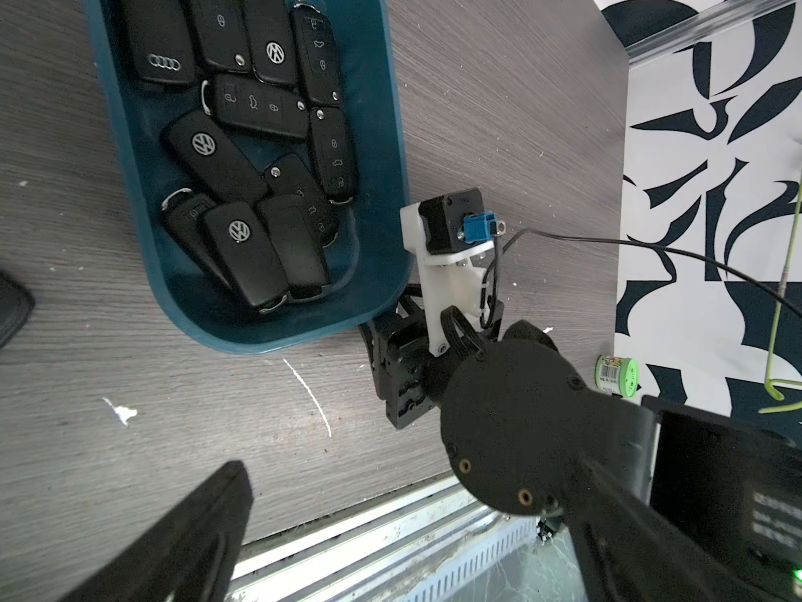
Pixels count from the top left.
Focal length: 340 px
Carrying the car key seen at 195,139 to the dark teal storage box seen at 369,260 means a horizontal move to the right in the frame.
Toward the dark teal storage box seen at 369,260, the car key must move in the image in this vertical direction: down.
